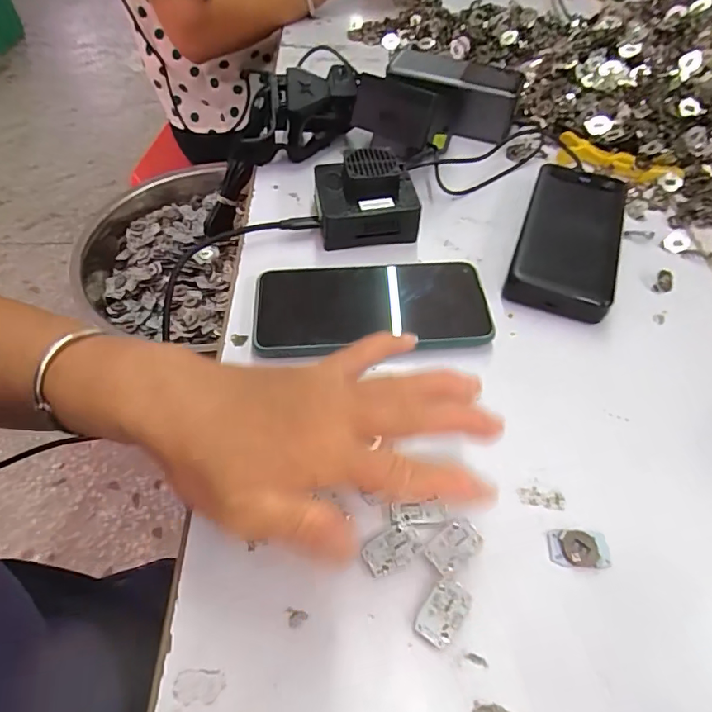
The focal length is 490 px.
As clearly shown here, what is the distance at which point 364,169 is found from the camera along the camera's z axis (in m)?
0.388

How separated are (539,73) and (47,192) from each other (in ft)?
5.405

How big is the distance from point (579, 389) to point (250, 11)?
0.665 m

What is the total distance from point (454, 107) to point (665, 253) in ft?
0.753

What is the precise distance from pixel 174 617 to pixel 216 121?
0.775 m

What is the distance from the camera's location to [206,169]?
801 millimetres

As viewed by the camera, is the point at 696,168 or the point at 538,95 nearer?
the point at 696,168

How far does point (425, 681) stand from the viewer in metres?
0.223

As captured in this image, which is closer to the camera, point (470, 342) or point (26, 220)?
point (470, 342)

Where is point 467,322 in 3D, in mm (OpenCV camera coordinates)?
(76, -23, 337)

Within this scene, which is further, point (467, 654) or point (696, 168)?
point (696, 168)

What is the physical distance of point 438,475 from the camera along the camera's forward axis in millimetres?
215

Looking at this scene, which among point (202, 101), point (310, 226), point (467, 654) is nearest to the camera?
point (467, 654)

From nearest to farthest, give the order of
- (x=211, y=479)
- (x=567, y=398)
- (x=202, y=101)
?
(x=211, y=479) < (x=567, y=398) < (x=202, y=101)

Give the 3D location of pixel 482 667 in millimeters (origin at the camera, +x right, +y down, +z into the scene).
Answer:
(58, 143, 227)

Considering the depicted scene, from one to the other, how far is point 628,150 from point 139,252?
2.050 feet

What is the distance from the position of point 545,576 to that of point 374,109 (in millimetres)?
385

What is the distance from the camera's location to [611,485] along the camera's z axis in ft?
0.934

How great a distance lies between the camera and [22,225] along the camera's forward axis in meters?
1.584

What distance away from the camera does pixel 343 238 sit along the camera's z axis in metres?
0.387

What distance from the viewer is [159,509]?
1.028 meters

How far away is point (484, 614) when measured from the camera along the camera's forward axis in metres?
0.239

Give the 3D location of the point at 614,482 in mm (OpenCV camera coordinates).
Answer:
(149, 73, 286)
